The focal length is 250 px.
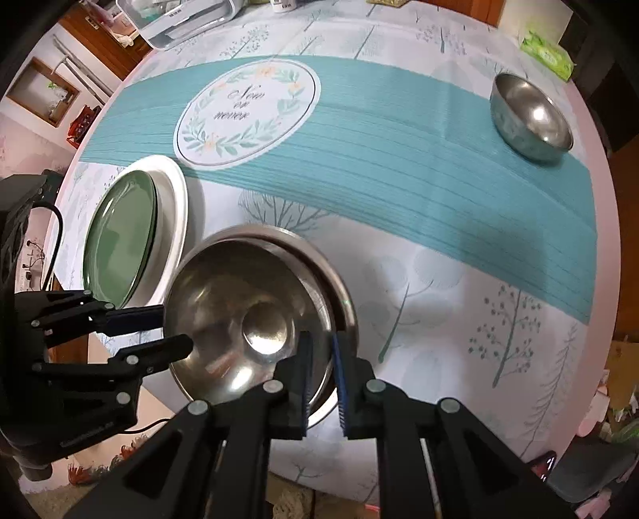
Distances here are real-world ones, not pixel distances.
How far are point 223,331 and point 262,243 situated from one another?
7.0cm

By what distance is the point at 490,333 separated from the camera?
0.17 m

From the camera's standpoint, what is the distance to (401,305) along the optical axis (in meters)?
0.19

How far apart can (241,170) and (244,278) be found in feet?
0.45

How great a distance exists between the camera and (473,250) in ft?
0.60

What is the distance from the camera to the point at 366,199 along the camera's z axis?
7.99 inches

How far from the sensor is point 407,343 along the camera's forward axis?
0.18 meters

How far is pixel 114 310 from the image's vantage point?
12.0 cm

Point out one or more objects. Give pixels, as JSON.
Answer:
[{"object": "round table", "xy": [531, 383]}, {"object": "small steel bowl", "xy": [531, 119]}, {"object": "broad teal band", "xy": [399, 159]}, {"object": "green packet", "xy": [547, 52]}, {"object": "clear plastic container", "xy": [179, 20]}]

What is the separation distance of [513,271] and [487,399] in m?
0.12

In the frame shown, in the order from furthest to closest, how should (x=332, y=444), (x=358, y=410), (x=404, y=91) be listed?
1. (x=404, y=91)
2. (x=332, y=444)
3. (x=358, y=410)

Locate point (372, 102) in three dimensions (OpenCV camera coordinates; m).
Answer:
(0.057, -0.189, 0.215)

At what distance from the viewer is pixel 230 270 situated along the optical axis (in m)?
0.15

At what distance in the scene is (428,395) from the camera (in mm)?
174

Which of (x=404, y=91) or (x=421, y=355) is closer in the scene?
(x=421, y=355)

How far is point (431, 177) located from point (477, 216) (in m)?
0.06

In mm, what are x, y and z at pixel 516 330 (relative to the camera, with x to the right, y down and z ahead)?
(181, 52, 167)

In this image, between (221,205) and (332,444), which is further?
(221,205)
